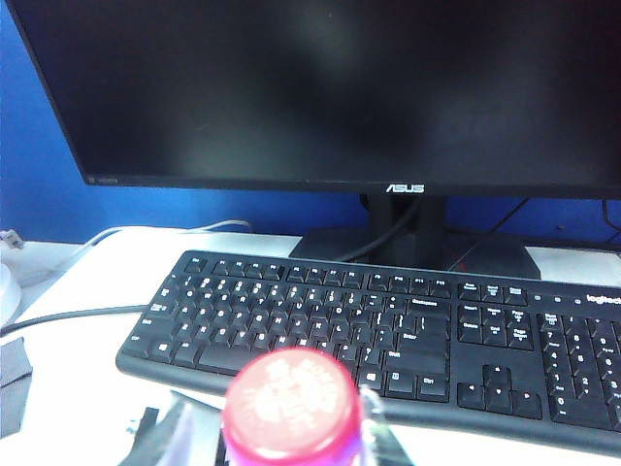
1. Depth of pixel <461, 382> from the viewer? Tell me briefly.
Close to 0.340 m.
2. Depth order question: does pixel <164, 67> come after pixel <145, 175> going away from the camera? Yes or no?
No
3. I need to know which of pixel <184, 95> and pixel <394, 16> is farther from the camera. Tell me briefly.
Pixel <184, 95>, by depth.
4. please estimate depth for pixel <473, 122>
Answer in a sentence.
It's about 0.321 m away.
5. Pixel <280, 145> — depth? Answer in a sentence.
Its depth is about 0.362 m.
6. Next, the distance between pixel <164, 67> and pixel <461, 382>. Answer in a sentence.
It comes to 0.334 m.
